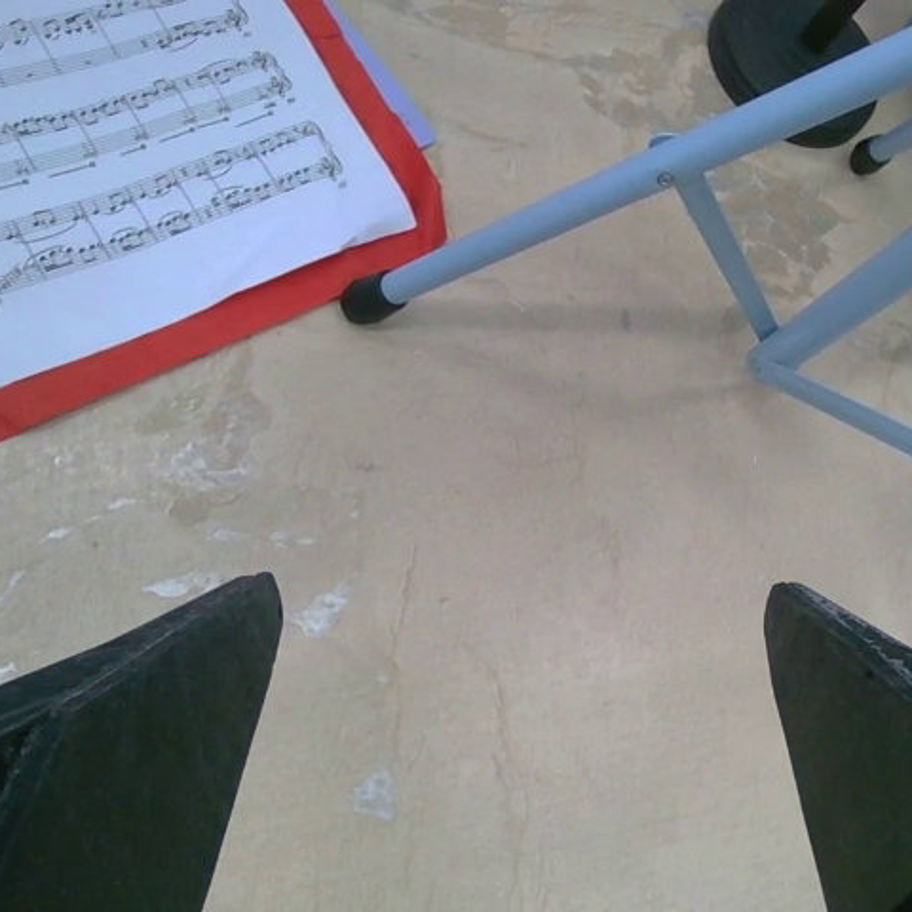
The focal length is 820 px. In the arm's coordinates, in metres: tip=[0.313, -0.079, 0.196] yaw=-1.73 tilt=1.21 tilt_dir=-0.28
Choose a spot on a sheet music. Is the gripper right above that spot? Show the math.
Sheet music: at (50, 166)
Going straight down, the gripper lands at: (393, 682)
Offset right in the picture ≈ -0.152 m
Offset up in the picture ≈ 0.193 m
Picture right, in the arm's axes = (cos(yaw), sin(yaw)) = (cos(-1.73), sin(-1.73)) = (-0.159, -0.987)
Picture up, in the arm's axes = (-sin(yaw), cos(yaw)) = (0.987, -0.159)
Move = offset right × picture right + offset up × picture up = -0.152 × (-0.159, -0.987) + 0.193 × (0.987, -0.159) = (0.215, 0.119) m
Target = tip + move = (0.313, -0.079) + (0.215, 0.119) = (0.528, 0.040) m
Length of the move = √(0.215² + 0.119²) = 0.246 m
Lined up (within 0.02 m)? 0.246 ≥ 0.02, so no
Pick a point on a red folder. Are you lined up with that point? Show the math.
Red folder: at (50, 394)
Going straight down, the gripper lands at: (393, 682)
Offset right in the picture ≈ -0.133 m
Offset up in the picture ≈ 0.098 m
Picture right, in the arm's axes = (cos(yaw), sin(yaw)) = (cos(-1.73), sin(-1.73)) = (-0.159, -0.987)
Picture up, in the arm's axes = (-sin(yaw), cos(yaw)) = (0.987, -0.159)
Move = offset right × picture right + offset up × picture up = -0.133 × (-0.159, -0.987) + 0.098 × (0.987, -0.159) = (0.118, 0.116) m
Target = tip + move = (0.313, -0.079) + (0.118, 0.116) = (0.431, 0.037) m
Length of the move = √(0.118² + 0.116²) = 0.165 m
Lined up (within 0.02 m)? 0.165 ≥ 0.02, so no
